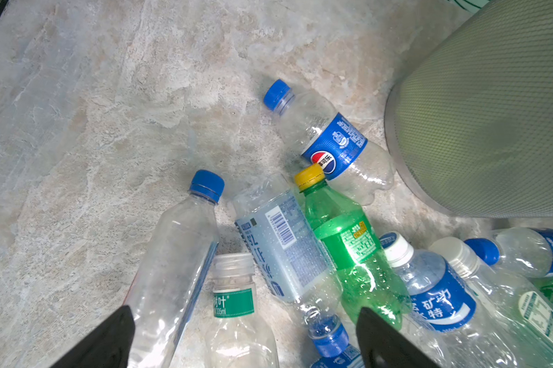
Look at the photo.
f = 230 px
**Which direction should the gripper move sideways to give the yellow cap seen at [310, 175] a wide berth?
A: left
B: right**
A: left

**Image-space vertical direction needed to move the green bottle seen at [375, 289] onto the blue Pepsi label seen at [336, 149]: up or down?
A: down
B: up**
B: up

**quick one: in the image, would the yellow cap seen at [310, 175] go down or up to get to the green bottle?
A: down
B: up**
A: down

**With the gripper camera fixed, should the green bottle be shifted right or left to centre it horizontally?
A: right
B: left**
B: left

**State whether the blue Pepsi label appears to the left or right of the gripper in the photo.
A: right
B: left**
A: right

